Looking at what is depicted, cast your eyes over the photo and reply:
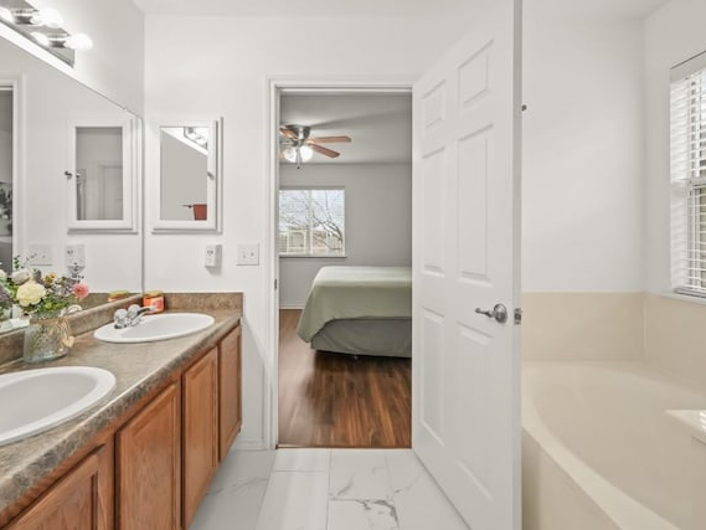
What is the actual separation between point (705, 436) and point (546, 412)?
3.19 feet

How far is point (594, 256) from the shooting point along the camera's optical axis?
2.11m

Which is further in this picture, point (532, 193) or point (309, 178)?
point (309, 178)

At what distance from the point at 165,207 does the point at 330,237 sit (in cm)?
468

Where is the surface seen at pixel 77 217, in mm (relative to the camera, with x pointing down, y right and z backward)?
(-208, -1218, -1630)

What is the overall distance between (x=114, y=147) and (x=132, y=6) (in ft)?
2.62

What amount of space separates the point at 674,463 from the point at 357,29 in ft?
8.43

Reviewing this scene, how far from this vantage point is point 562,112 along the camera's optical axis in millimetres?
2102

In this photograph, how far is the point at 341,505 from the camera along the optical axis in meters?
1.70

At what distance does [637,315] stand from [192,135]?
2.70m

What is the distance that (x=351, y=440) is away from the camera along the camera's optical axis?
2.24 meters

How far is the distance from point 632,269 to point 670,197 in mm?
412

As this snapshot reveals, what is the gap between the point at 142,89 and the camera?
2090mm

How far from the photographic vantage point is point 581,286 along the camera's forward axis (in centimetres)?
212

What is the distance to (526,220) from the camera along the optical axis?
2.10m

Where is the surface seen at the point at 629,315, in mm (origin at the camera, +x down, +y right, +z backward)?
(284, 1541, -2124)

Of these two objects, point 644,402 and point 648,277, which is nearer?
point 644,402

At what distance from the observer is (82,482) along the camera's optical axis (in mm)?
806

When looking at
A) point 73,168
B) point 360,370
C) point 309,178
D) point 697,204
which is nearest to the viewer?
point 73,168

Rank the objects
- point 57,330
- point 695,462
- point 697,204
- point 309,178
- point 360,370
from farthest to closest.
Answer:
point 309,178
point 360,370
point 697,204
point 57,330
point 695,462

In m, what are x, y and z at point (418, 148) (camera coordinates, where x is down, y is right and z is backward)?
(-0.62, 0.35, -2.01)

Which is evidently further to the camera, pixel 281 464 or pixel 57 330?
pixel 281 464

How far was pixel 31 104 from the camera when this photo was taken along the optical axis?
4.37ft
